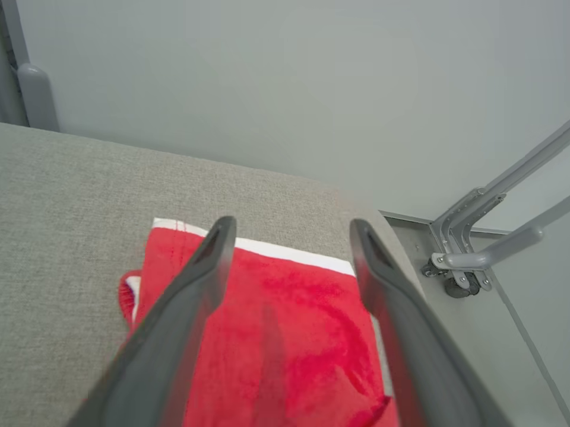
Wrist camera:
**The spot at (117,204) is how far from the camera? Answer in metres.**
That's 0.198 m.

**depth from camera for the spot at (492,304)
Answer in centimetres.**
84.3 cm from the camera.

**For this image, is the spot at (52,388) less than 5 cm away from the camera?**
No.

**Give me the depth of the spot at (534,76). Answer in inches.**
About 20.2 in from the camera.

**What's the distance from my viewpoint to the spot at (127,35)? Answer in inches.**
The camera is 15.8 in from the spot at (127,35).

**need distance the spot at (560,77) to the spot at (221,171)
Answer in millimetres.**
That's roughly 683 mm.

